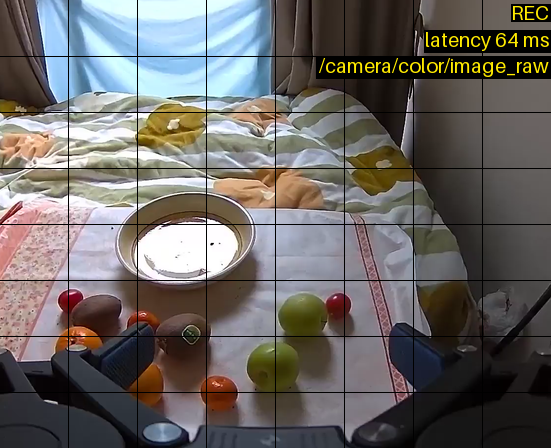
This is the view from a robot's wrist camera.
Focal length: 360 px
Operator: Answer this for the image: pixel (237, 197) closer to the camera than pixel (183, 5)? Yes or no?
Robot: yes
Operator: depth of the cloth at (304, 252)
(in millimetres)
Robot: 536 mm
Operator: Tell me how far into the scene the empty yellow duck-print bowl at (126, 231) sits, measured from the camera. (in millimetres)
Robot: 510 mm
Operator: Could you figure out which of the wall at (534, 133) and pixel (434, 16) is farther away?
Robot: pixel (434, 16)
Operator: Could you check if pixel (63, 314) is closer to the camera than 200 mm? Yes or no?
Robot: no
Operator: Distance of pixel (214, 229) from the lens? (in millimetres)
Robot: 555 mm
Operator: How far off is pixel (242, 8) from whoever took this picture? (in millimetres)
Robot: 1447 mm
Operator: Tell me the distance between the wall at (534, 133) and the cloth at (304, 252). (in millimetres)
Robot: 694 mm
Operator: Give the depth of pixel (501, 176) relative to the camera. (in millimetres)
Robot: 890 mm
